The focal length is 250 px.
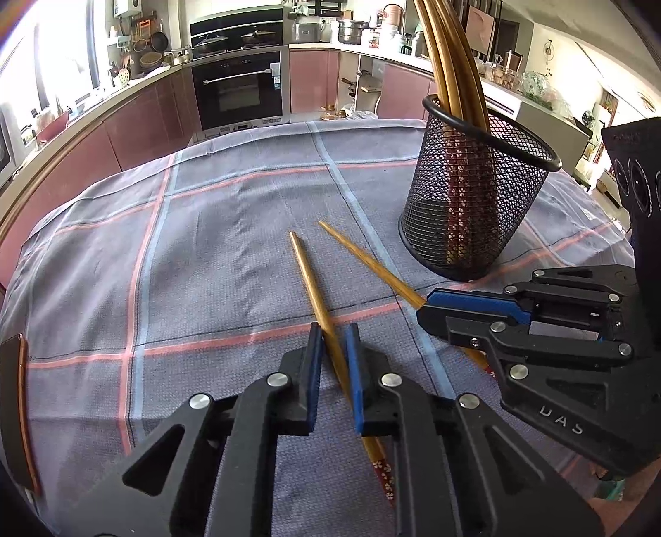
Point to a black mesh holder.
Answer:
(474, 198)

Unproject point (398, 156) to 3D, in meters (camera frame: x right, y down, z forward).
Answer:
(0.071, -0.119, 0.250)

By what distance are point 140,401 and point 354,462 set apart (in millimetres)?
113

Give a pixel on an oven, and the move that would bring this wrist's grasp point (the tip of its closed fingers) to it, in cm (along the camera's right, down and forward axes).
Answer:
[239,91], offset (-79.5, -154.7, 156.2)

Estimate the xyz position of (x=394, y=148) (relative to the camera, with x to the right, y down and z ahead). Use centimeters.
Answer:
(7.0, -13.4, 25.9)

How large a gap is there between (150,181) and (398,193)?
0.850 feet

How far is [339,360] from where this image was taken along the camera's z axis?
0.386ft

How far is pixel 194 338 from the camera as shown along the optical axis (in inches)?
4.74

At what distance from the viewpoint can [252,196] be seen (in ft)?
0.64

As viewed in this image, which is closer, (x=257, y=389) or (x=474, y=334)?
(x=257, y=389)

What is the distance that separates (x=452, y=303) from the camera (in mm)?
122

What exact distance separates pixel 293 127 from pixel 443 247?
0.22m

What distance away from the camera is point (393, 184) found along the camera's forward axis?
217 millimetres

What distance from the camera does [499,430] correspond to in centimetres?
4.9

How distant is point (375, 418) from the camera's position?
66 mm

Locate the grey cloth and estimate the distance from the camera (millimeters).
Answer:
[206, 256], 156 millimeters

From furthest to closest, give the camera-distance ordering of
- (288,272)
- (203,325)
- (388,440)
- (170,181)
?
1. (170,181)
2. (288,272)
3. (203,325)
4. (388,440)

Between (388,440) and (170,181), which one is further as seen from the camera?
(170,181)

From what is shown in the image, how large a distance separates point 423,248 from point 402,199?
0.07 meters

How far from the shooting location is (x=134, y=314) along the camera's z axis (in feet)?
0.41
